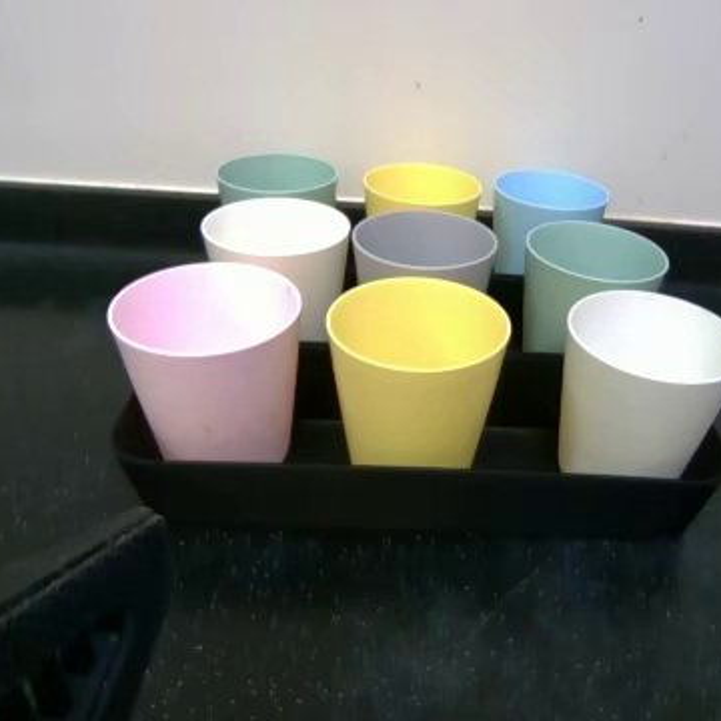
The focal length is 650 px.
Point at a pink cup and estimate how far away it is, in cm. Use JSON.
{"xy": [203, 319], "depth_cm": 28.7}
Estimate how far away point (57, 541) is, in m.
0.269
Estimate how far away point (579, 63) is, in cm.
42.5
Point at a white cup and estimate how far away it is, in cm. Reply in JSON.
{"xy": [655, 353], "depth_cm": 29.9}
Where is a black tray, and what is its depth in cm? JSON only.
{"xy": [513, 497], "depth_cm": 26.9}
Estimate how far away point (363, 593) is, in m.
0.257
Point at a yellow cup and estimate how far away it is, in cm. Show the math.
Location: (421, 329)
Opposite edges: (414, 466), (420, 278)
Apparent span = √((420 - 414)² + (466 - 278)²) = 188 px
Real span ≈ 8.2 cm
Depth = focal length · real span / apparent span = 650 · 8.2 / 188 = 28.4 cm
